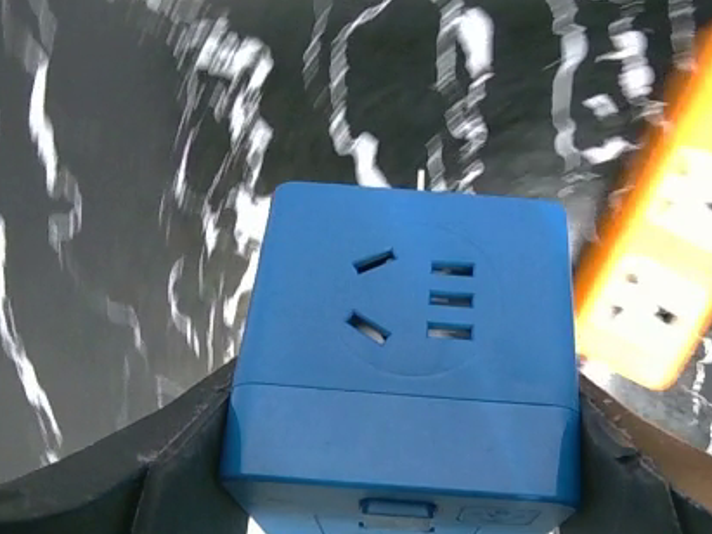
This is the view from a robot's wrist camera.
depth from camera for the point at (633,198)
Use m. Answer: 0.279
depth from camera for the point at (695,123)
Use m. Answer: 0.260
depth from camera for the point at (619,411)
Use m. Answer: 0.105
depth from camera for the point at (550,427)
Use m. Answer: 0.107
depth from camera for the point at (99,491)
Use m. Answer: 0.073
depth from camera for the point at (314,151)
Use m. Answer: 0.309
